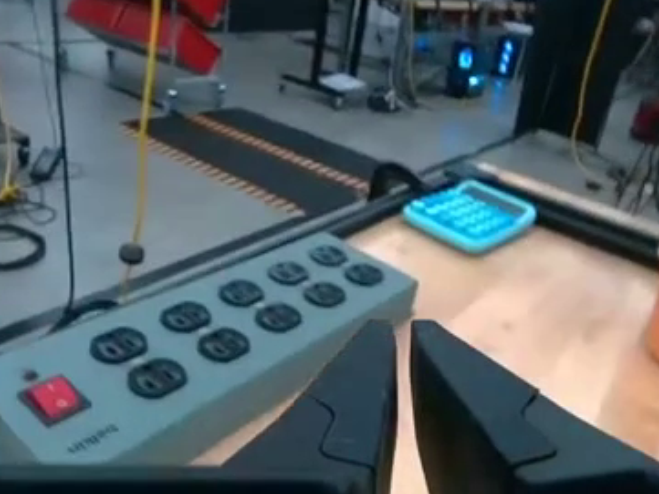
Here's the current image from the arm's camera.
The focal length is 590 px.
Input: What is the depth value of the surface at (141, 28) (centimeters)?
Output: 455.7 centimeters
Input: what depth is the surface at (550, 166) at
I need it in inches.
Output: 162.2 inches
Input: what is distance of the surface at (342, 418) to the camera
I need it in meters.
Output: 0.067 meters
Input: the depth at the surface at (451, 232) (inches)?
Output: 26.5 inches
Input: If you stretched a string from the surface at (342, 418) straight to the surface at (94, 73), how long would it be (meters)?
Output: 5.444 meters
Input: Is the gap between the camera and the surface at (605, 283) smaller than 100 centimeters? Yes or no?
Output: yes
